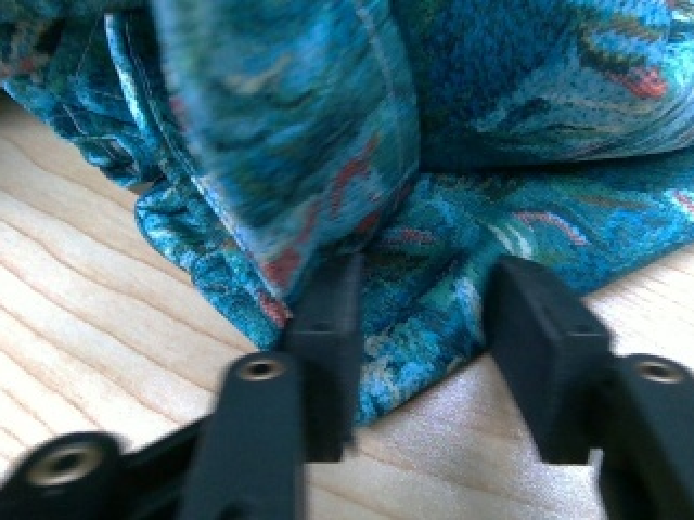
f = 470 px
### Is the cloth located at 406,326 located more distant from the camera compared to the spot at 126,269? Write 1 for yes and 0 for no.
0

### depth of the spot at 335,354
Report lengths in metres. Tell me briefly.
Relative to the camera, the spot at 335,354 sits at a depth of 0.070 m.

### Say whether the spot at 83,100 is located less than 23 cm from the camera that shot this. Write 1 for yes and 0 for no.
1

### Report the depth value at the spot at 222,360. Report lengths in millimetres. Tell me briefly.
Relative to the camera, the spot at 222,360 sits at a depth of 112 mm.

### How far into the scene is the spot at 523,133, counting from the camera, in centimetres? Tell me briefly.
The camera sees the spot at 523,133 at a depth of 9.8 cm.

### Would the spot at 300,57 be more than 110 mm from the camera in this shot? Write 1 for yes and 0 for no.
0

